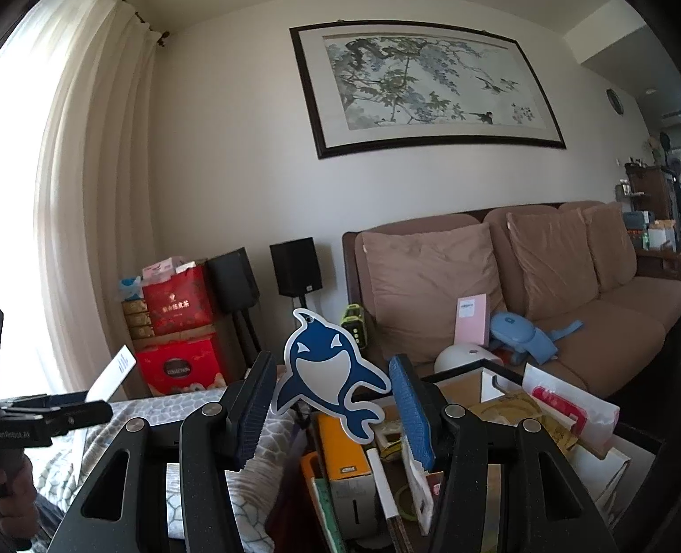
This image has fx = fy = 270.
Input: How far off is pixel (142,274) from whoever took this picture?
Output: ~84.3 centimeters
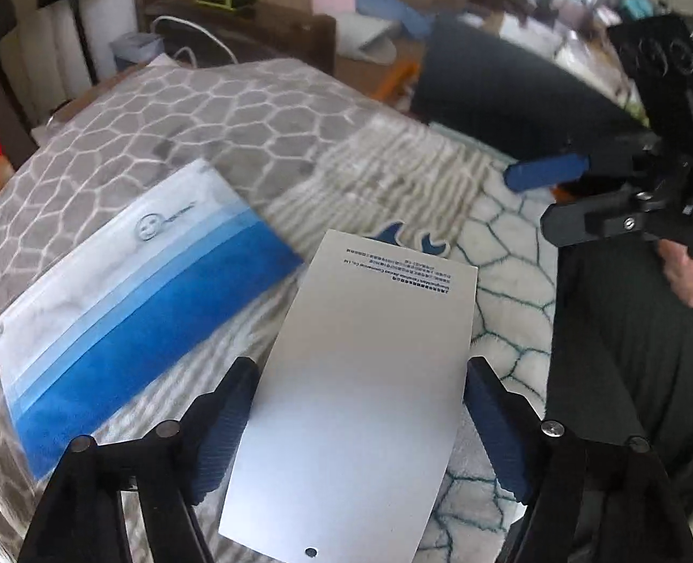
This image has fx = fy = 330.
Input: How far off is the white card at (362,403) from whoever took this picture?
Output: ~10.9 centimeters
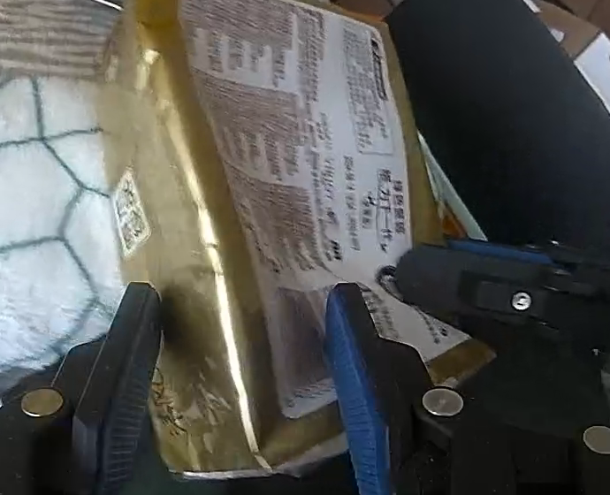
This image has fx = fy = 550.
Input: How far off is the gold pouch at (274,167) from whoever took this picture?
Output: ~13.8 centimeters
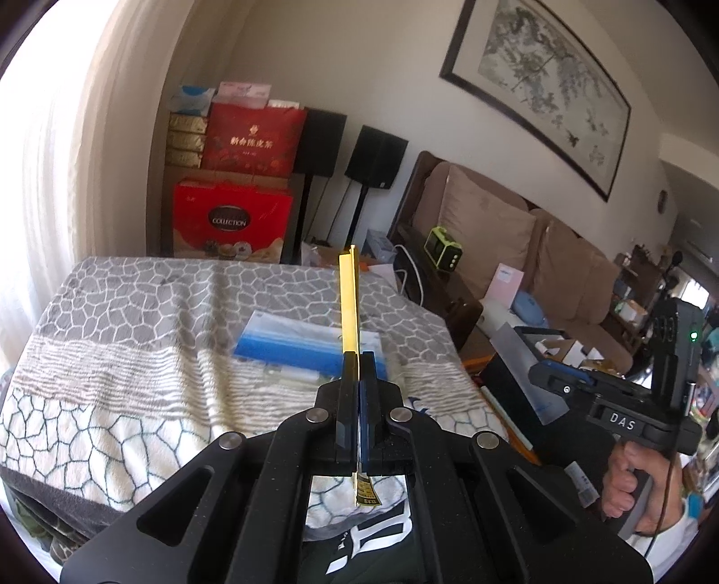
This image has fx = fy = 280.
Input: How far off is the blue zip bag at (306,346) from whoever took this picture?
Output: ~30.8 centimeters
